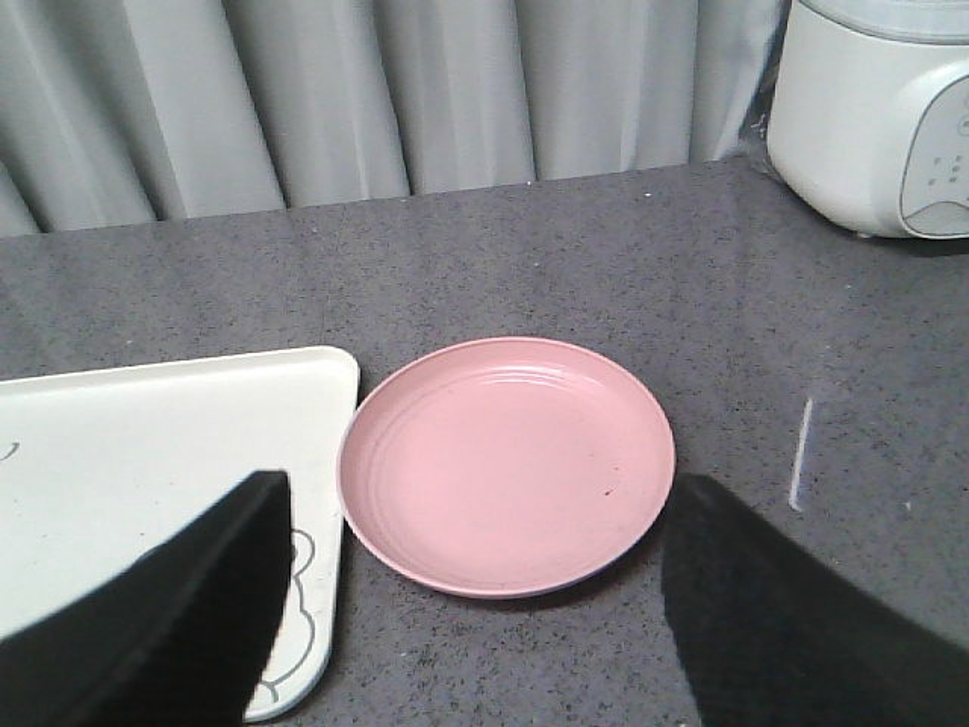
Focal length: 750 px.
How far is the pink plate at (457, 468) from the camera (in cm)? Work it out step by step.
Actual span ≈ 19.3 cm
Endpoints: (338, 468), (673, 468)
Span in pixels = 673 − 338 = 335 px
Depth = focal length × actual span / span in pixels = 750 × 19.3 / 335 = 43.2 cm
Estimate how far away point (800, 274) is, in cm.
59.7
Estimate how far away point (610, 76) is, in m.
0.713
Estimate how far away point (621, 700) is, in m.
0.350
